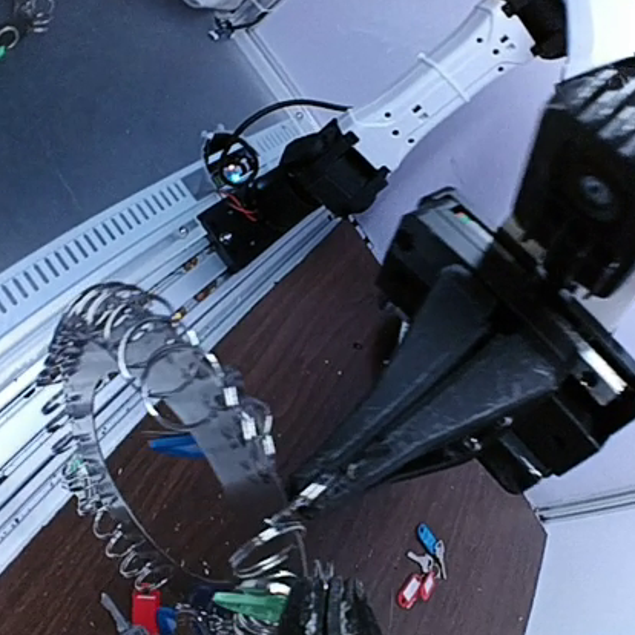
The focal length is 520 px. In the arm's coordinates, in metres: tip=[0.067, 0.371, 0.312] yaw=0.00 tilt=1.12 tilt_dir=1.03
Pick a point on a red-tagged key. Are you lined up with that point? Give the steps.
Red-tagged key: pixel (144, 600)
Where the gripper would land, going straight down: (2, 552)
Gap right in the image ≈ 0.111 m
Gap up in the image ≈ -0.024 m
Image right, in the arm's axes = (cos(yaw), sin(yaw)) = (cos(0.00), sin(0.00)) = (1.000, 0.000)
Image up, in the arm's axes = (-sin(yaw), cos(yaw)) = (0.000, 1.000)
Move = gap right × image right + gap up × image up = 0.111 × (1.000, 0.000) + (-0.024) × (0.000, 1.000) = (0.111, -0.024) m
New position = tip + move = (0.067, 0.371) + (0.111, -0.024) = (0.178, 0.347) m
Distance to move = √(0.111² + (-0.024)²) = 0.114 m
Lined up (within 0.02 m)? 0.114 ≥ 0.02, so no
